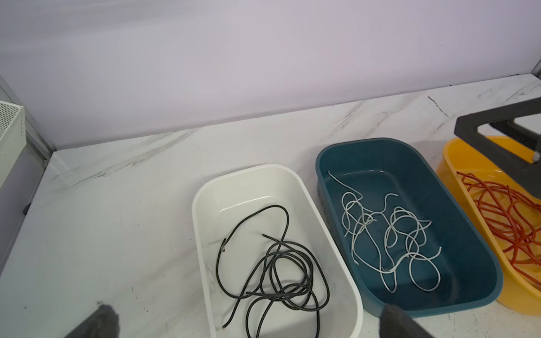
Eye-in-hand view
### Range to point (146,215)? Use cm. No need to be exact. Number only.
42

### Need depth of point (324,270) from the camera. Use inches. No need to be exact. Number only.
14

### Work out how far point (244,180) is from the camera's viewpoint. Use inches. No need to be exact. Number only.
16

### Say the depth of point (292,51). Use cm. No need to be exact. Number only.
53

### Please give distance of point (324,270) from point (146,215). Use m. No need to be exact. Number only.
0.29

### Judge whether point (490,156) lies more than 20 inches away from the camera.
No.

